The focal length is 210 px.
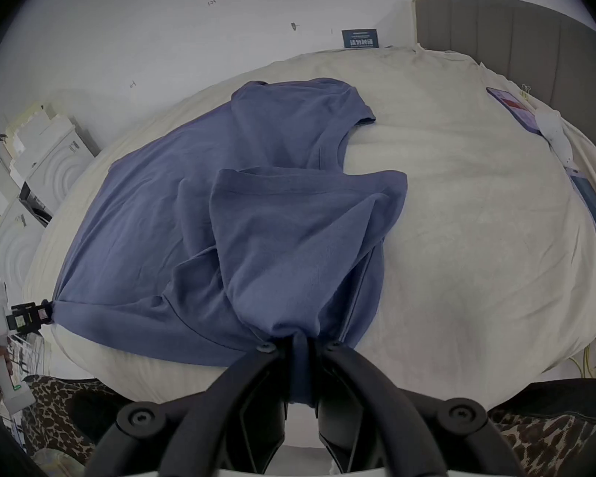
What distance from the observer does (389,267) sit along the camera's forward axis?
13.1 cm

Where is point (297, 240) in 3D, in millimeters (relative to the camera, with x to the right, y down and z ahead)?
(-1, 1, 149)

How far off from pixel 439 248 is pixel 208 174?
0.25 m

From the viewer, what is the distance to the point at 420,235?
137 mm

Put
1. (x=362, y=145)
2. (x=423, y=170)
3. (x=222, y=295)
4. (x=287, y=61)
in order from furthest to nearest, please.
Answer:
1. (x=287, y=61)
2. (x=362, y=145)
3. (x=423, y=170)
4. (x=222, y=295)

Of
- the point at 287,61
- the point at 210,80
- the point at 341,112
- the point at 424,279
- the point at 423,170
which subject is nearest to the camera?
the point at 424,279

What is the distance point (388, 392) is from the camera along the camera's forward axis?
5.1cm

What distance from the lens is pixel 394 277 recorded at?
0.415 ft

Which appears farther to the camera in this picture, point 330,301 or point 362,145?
point 362,145

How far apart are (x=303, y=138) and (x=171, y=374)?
0.895 feet

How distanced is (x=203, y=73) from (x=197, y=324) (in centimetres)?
124.7

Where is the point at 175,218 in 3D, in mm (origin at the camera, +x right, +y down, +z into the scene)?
(-134, -22, 205)

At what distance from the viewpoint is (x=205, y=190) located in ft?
0.71

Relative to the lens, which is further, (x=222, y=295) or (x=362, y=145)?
(x=362, y=145)

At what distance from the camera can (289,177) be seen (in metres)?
0.18

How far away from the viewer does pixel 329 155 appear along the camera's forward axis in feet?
0.65

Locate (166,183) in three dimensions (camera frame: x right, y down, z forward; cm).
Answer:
(-18.5, -7.8, 25.1)

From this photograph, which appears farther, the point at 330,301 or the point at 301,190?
the point at 301,190

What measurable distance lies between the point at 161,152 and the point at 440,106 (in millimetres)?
496

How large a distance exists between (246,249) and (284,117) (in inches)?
8.22

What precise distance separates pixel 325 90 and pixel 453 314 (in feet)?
1.15

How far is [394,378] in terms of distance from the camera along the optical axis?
95mm

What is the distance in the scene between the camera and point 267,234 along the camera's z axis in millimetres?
154
